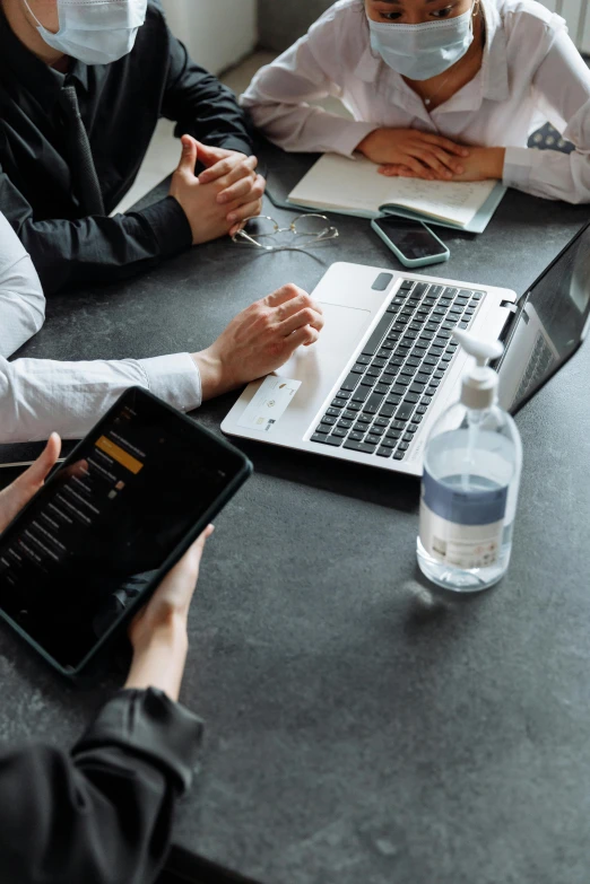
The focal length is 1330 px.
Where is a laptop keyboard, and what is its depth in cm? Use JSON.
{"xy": [397, 372], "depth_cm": 135.7}
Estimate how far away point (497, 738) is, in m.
1.10
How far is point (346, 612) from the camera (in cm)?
118.0
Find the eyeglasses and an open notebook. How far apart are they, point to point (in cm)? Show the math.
Eyeglasses: at (296, 230), depth ≈ 160.1 cm
Open notebook: at (396, 194), depth ≈ 162.5 cm
Difference in the image plane ≈ 13.1 cm
Depth difference = 162.5 - 160.1 = 2.4 cm
Straight-line distance = √(difference in the image plane² + depth difference²) = √(13.1² + 2.4²) = 13.3 cm
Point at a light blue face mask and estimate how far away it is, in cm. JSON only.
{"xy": [423, 45], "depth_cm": 162.4}
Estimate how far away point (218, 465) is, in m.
1.16
